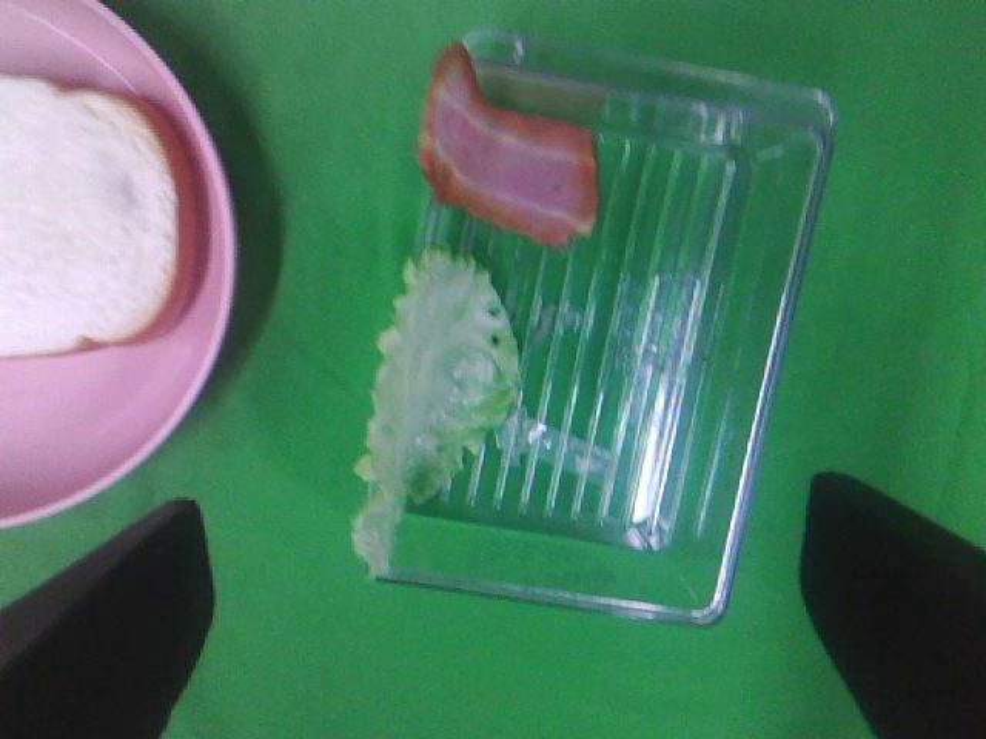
For alignment with the bacon strip, what lateral step should the arm take? Give it in mm. -> 14 right
Would the lettuce remain out ahead of the end effector after it moves 300 mm forward? Yes or no? -> No
How far must the end effector travel sideways and vertically to aim directly at the bread slice? Give it in mm. -> 138 left / 12 up
From the wrist camera, does the lettuce show up left or right of the gripper? -> left
tcp to the bread slice along the approach axis, how far
Give it in mm. Number only. -> 171
